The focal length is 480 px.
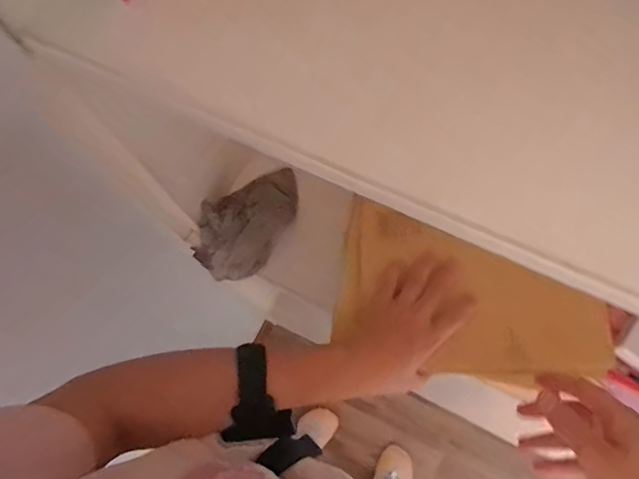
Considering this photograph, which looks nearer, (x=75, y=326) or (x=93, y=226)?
(x=93, y=226)

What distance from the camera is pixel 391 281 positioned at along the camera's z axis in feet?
1.609

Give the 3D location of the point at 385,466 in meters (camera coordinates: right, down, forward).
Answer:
(0.181, 0.619, 1.285)

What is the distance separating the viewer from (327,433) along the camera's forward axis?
53.22 inches

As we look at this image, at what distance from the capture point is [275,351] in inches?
17.64

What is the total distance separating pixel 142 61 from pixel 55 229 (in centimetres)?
19.8

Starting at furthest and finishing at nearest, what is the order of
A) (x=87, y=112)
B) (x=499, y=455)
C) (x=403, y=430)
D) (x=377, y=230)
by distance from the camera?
(x=403, y=430) > (x=499, y=455) > (x=377, y=230) > (x=87, y=112)

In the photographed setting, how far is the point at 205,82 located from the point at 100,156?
126 mm

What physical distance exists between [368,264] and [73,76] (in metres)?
0.307

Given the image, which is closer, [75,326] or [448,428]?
[75,326]

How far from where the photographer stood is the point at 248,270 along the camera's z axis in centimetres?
69.7

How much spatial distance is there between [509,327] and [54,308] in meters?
0.506

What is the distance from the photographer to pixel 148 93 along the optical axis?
46.3cm

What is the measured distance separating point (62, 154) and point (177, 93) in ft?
0.395

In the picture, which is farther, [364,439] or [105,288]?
[364,439]

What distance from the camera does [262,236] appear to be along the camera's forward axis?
2.240 ft

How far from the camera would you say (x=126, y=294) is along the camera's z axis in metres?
0.633

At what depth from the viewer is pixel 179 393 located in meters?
0.402

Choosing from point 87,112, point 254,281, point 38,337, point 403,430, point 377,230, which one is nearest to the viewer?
point 87,112

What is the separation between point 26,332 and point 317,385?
345 mm

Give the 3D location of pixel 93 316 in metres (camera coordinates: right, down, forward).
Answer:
(-0.275, 0.095, 0.610)

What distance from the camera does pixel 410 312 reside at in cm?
46.9

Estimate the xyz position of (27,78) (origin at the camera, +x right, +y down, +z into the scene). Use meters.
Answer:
(-0.201, -0.111, 0.348)
